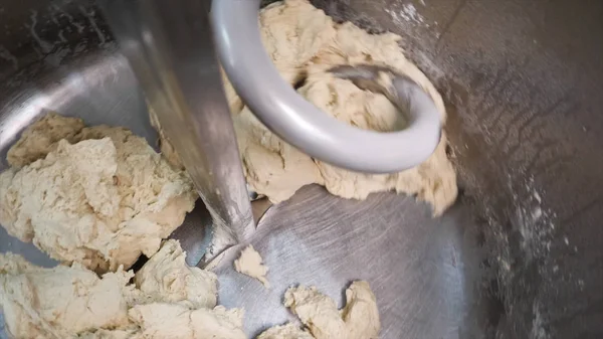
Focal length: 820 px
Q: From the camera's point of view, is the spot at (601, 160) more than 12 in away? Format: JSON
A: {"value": true}
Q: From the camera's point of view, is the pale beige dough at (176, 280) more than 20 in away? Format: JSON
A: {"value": true}
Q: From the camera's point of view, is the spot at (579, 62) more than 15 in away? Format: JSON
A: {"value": true}
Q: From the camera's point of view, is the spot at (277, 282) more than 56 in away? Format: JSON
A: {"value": false}
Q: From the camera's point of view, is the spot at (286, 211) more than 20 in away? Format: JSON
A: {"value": true}
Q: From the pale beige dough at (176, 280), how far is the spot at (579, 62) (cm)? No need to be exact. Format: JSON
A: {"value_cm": 41}
